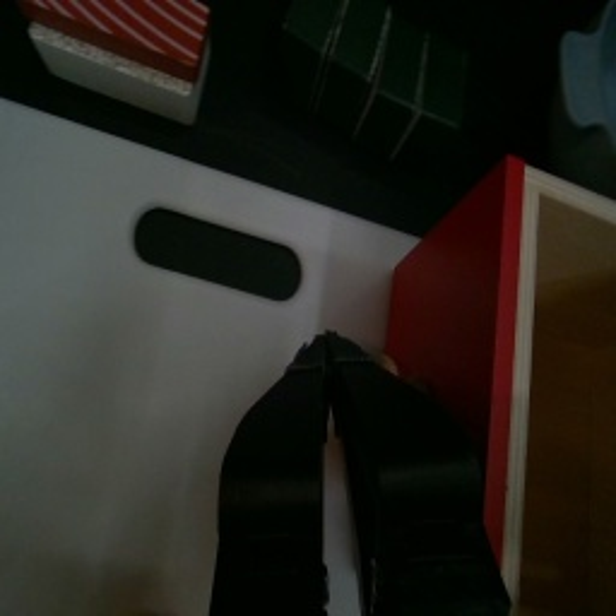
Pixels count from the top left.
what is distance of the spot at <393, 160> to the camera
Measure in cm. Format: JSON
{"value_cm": 21.9}
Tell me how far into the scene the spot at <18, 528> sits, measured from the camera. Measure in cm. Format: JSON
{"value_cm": 15.7}
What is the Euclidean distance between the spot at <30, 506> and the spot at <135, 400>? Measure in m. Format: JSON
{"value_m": 0.052}
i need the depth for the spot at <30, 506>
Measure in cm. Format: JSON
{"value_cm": 15.9}
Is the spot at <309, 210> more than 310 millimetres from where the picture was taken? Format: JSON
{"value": false}
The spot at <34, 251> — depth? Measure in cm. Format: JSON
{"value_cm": 17.3}
